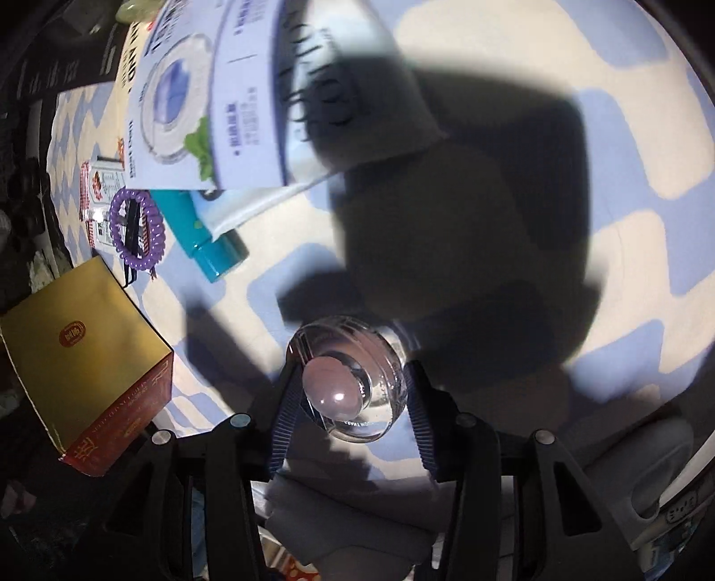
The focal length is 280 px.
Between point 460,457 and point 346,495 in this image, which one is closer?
point 460,457

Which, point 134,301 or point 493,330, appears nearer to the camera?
point 493,330

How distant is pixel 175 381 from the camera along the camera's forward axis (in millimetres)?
268

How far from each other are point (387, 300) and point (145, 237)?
17.8 cm

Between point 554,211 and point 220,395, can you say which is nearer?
point 554,211

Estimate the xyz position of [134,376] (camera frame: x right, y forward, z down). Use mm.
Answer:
(-196, 189, 70)

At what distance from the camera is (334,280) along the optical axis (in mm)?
119

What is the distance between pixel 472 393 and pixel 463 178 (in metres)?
0.10

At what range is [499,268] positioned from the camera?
0.296 ft

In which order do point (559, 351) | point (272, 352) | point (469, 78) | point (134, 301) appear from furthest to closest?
point (134, 301), point (272, 352), point (559, 351), point (469, 78)

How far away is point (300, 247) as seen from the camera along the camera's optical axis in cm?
11.7

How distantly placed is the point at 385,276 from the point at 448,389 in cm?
6.5

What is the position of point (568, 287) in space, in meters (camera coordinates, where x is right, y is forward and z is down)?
(0.083, 0.081, -0.005)

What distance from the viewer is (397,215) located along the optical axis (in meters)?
0.10

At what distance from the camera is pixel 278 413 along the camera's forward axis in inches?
3.30

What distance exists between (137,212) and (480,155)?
0.21 meters

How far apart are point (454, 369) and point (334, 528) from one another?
25.7cm

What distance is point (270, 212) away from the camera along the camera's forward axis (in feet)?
0.37

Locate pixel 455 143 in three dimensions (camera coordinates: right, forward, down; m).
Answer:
(0.035, 0.076, -0.051)

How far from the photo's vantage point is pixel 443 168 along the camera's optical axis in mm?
81

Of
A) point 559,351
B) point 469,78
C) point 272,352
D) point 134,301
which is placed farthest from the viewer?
point 134,301

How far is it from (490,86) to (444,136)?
2.6 centimetres

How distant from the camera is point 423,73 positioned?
66 mm
